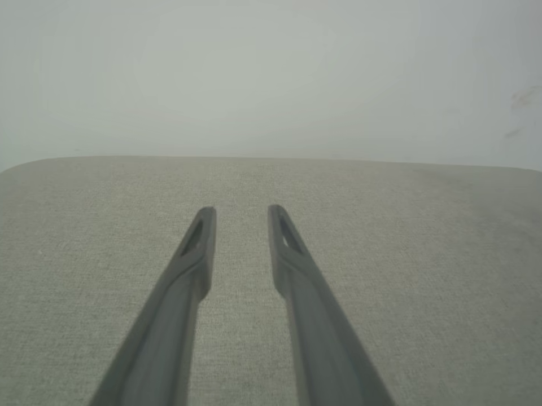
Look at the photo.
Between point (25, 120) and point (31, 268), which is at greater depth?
point (25, 120)

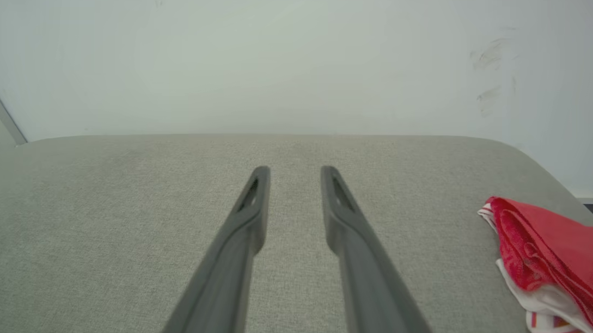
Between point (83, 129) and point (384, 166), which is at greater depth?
point (83, 129)

